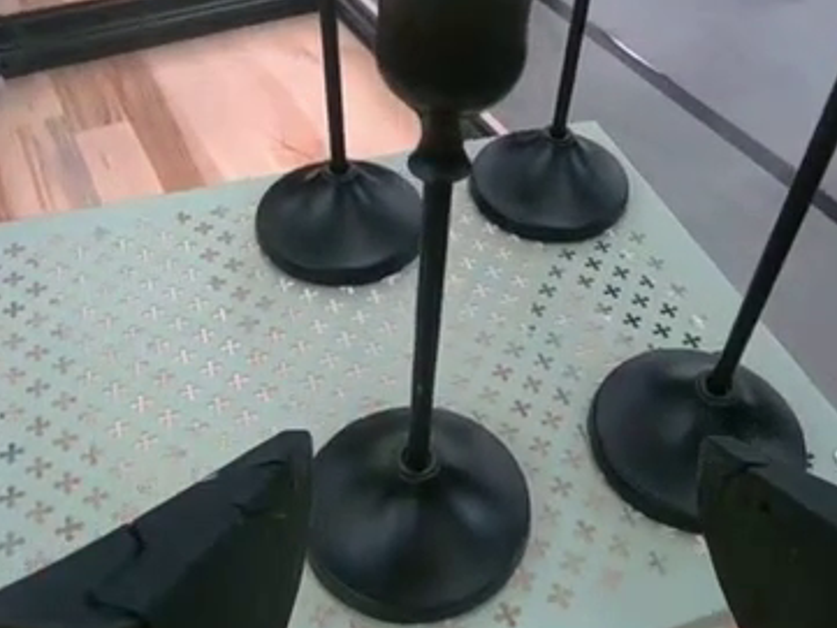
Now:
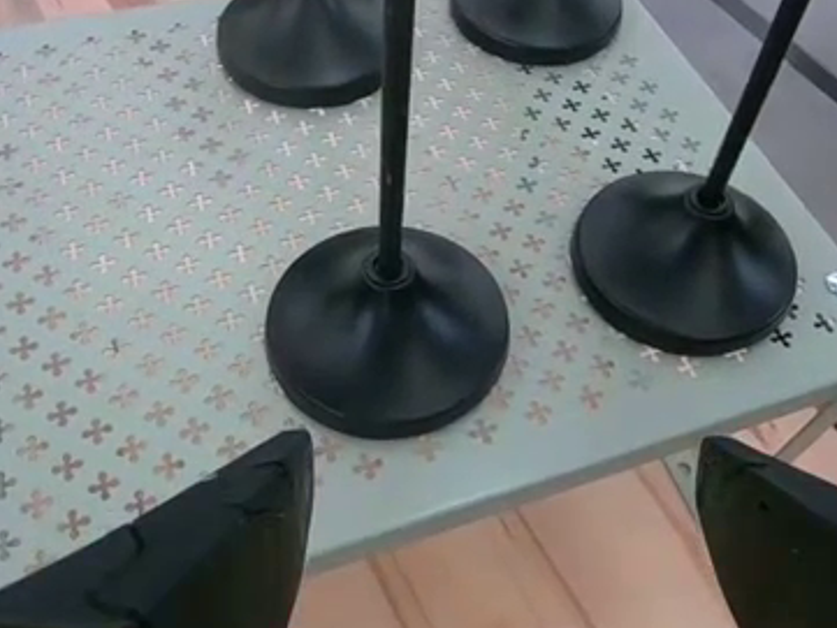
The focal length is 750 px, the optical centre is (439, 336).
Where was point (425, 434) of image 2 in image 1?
[451, 618]
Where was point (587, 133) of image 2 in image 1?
[600, 308]
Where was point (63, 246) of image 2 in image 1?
[109, 425]
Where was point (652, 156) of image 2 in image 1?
[662, 331]
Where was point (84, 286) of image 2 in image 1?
[127, 465]
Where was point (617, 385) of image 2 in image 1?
[637, 566]
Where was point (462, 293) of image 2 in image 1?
[485, 475]
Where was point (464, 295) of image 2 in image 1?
[487, 477]
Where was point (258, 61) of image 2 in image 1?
[294, 245]
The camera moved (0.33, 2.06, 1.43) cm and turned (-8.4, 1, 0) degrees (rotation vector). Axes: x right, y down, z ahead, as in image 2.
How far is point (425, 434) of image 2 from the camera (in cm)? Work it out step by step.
Same point in image 1: (451, 618)
Lens distortion: small
Corrected for the turn = (451, 618) rotated by (8.4, -1, 0) degrees = (438, 498)
Shift in y = 498 - 434 = 64 px
Pixels from centre = 498 - 336 = 162 px
Depth = (focal length * move down - pixels from centre * move ahead) / shift = (750 * 2.06 - 162 * 1.43) / 64 = (1545 - 231.66) / 64 = 1313.34 / 64 = 20.5 cm
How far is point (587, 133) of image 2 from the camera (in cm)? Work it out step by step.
Same point in image 1: (600, 308)
Lens distortion: small
Corrected for the turn = (600, 308) rotated by (8.4, -1, 0) degrees = (589, 197)
Shift in y = 197 - 133 = 64 px
Pixels from centre = 197 - 336 = -139 px
Depth = (focal length * move down - pixels from centre * move ahead) / shift = (750 * 2.06 - (-139) * 1.43) / 64 = (1545 - (-198.77)) / 64 = 1743.77 / 64 = 27.2 cm
